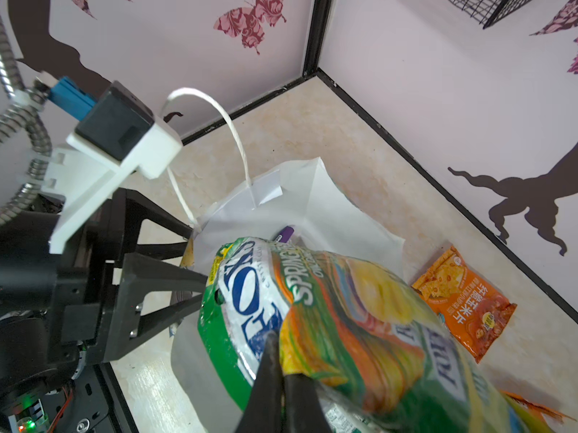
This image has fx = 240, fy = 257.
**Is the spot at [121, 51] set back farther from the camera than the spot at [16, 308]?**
yep

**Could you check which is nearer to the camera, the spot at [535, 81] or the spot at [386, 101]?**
spot at [535, 81]

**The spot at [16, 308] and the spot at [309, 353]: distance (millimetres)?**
176

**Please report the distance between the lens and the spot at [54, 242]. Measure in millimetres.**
135

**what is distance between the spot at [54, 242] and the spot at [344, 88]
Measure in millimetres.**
712

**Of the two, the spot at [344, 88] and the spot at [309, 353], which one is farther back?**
spot at [344, 88]

